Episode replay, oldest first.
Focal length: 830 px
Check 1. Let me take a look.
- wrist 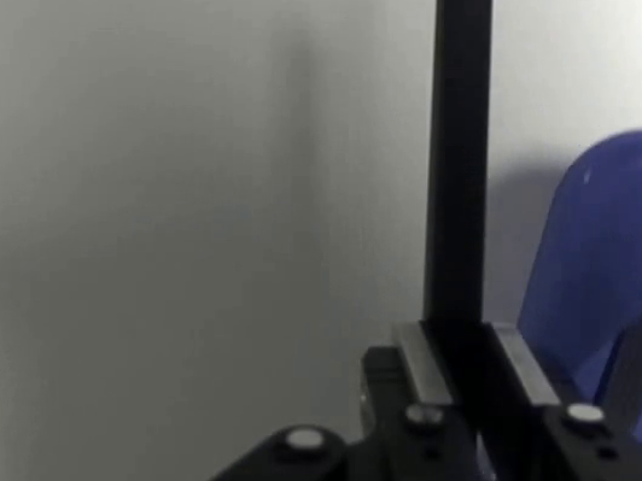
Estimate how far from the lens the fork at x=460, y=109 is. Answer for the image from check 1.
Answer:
16.6 centimetres.
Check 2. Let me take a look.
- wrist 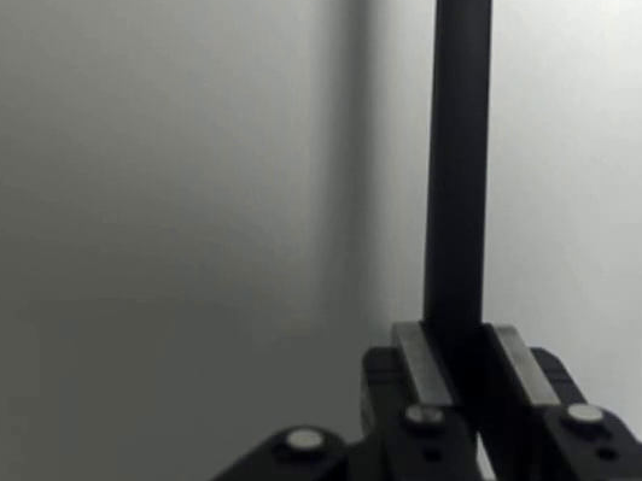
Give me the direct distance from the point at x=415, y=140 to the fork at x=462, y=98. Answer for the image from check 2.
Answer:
3.8 centimetres.
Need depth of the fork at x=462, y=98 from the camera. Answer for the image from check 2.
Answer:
16.4 centimetres.
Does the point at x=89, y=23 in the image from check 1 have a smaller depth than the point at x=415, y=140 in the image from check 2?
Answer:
No.
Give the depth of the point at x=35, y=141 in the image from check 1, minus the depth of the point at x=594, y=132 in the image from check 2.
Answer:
4.5 centimetres.
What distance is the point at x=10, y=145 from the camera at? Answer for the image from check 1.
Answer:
24.7 centimetres.
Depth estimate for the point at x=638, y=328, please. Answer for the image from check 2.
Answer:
21.0 centimetres.
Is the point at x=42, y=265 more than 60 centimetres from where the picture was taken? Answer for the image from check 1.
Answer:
No.
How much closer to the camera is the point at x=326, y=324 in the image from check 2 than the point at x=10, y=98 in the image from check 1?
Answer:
3.6 centimetres.
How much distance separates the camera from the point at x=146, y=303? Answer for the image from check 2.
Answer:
20.7 centimetres.
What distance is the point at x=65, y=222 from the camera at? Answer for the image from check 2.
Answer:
20.4 centimetres.
